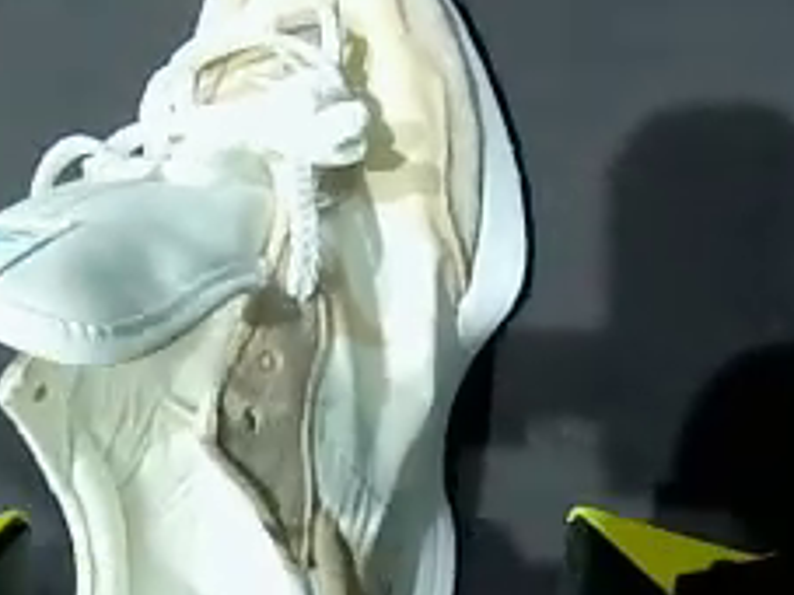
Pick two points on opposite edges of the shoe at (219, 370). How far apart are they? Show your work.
Physical span ~ 15.7 cm
Endpoints: (32, 452), (526, 238)
Span in the image = sqrt((526 - 32)**2 + (452 - 238)**2) = 538 px
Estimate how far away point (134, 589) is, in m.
0.198
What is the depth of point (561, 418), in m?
0.217
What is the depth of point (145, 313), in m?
0.133
